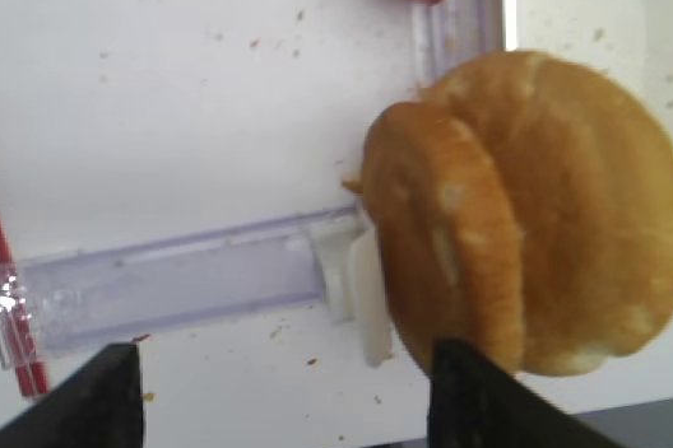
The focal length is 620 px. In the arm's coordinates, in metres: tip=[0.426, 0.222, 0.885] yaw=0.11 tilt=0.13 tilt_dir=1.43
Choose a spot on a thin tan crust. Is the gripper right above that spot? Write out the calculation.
Thin tan crust: at (436, 201)
Going straight down, the gripper lands at: (272, 242)
Gap right in the picture ≈ 0.037 m
Gap up in the picture ≈ 0.029 m
Picture right, in the arm's axes = (cos(yaw), sin(yaw)) = (cos(0.11), sin(0.11)) = (0.994, 0.110)
Picture up, in the arm's axes = (-sin(yaw), cos(yaw)) = (-0.110, 0.994)
Move = gap right × picture right + gap up × picture up = 0.037 × (0.994, 0.110) + 0.029 × (-0.110, 0.994) = (0.034, 0.033) m
New position = tip + move = (0.426, 0.222) + (0.034, 0.033) = (0.460, 0.255) m
Length of the move = √(0.034² + 0.033²) = 0.047 m
Lined up (within 0.02 m)? 0.047 ≥ 0.02, so no
